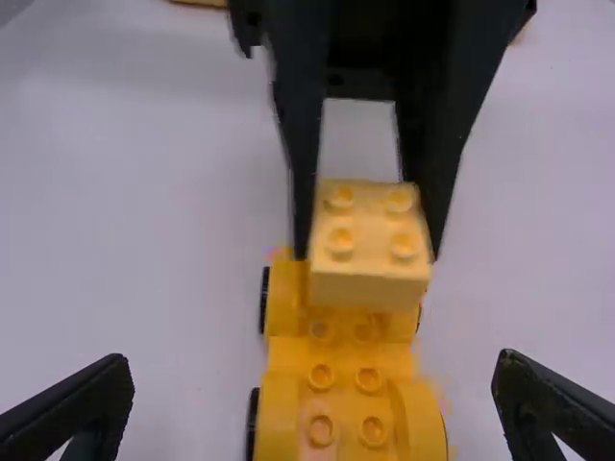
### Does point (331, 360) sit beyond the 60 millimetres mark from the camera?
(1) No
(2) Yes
(2)

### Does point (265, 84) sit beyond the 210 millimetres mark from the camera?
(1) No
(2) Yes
(2)

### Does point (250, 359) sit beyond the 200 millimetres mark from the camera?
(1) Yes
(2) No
(2)

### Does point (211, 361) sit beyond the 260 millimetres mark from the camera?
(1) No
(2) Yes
(1)

